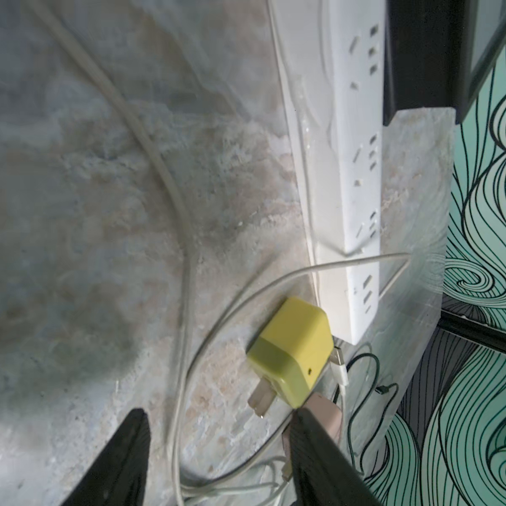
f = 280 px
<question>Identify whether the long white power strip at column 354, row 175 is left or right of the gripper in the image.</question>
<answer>right</answer>
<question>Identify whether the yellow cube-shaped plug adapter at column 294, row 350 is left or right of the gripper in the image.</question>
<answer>right</answer>
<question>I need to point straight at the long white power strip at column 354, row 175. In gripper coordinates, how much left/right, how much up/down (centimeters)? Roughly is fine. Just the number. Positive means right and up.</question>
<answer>(7, 6)</answer>
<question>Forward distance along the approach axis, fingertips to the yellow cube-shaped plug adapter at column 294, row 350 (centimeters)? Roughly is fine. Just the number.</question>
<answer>5</answer>
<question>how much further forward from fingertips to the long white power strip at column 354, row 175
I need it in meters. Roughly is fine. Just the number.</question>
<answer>0.08</answer>
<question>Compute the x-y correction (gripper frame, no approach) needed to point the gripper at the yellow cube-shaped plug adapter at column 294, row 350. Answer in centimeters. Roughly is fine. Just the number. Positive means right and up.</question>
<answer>(4, -2)</answer>
